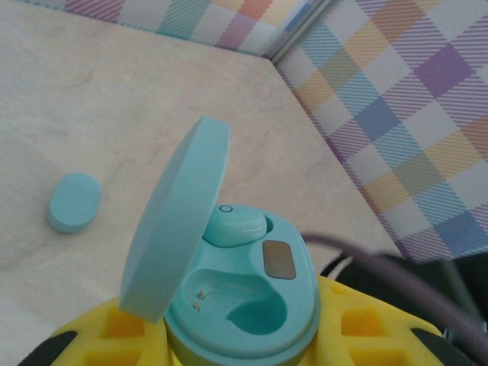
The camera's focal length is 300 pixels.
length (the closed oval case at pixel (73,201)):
6.1 cm.
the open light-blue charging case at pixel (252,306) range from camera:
7.2 cm.
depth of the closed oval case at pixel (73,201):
28.2 cm.
